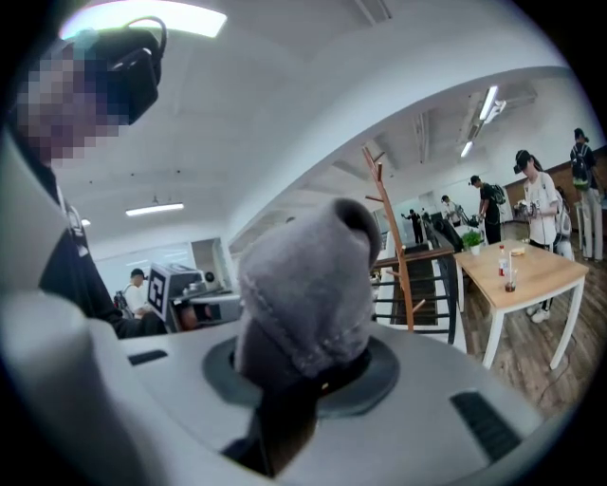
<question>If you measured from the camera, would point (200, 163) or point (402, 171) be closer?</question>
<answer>point (200, 163)</answer>
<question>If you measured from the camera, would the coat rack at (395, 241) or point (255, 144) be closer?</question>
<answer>coat rack at (395, 241)</answer>
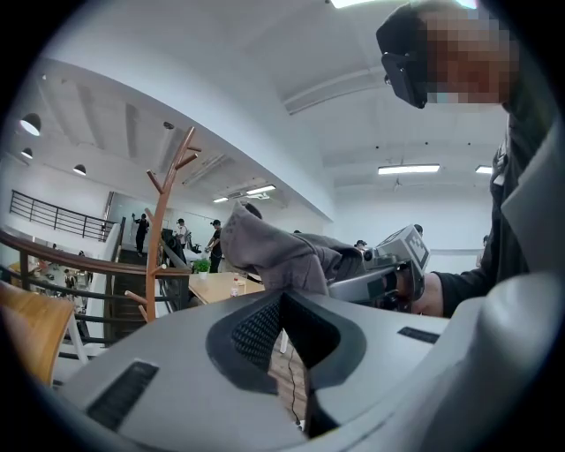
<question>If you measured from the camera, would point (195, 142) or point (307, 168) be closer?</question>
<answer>point (307, 168)</answer>
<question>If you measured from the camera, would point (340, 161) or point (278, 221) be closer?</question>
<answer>point (340, 161)</answer>
